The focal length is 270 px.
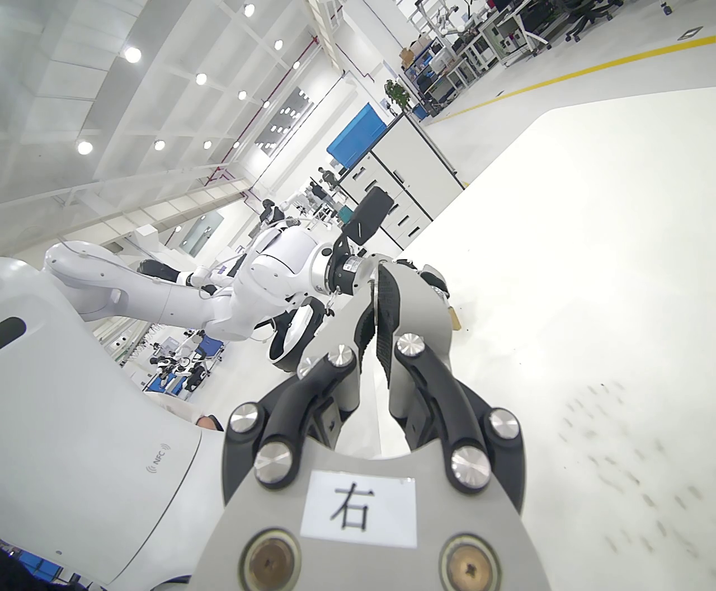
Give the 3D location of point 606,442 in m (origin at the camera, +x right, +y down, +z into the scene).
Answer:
(0.166, 0.108, 0.170)

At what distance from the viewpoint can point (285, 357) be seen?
211.8 centimetres

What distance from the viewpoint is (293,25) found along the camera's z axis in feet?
15.68

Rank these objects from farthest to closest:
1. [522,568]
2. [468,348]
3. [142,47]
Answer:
1. [142,47]
2. [468,348]
3. [522,568]

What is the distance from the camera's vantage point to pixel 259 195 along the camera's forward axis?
6036mm

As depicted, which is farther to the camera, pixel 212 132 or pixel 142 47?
pixel 212 132

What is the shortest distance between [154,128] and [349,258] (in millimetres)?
5454

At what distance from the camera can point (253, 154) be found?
5941 millimetres

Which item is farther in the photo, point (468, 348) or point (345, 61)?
point (345, 61)

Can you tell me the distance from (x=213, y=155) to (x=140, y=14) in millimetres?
3340

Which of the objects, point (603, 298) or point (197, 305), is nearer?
point (603, 298)

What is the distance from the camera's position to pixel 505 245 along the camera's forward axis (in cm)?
38.6

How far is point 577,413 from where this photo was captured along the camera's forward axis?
0.20 meters

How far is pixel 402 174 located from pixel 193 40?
3889mm

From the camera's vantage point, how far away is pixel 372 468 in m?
0.06

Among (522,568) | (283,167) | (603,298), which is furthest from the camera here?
(283,167)

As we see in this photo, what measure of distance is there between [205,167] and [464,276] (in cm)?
678.3

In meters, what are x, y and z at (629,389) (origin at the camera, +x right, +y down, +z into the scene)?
(0.190, 0.075, 0.179)

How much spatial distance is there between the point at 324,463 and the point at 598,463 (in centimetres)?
21.2

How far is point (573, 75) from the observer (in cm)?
224.1

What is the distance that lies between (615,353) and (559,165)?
331mm

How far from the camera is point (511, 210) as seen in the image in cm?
43.1

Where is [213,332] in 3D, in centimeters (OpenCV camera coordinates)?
(-30.0, 9.7, 53.0)
